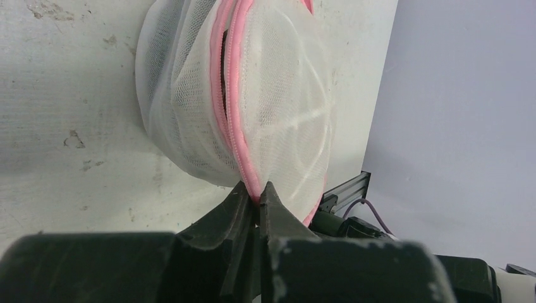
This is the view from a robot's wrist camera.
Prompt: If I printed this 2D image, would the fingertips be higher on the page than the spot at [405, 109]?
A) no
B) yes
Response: A)

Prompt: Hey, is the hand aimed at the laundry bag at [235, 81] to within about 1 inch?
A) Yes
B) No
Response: B)

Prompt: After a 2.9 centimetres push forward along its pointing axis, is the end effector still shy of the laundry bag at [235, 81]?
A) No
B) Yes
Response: A)

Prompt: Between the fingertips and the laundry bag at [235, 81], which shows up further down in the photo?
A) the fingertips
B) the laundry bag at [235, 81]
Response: A)

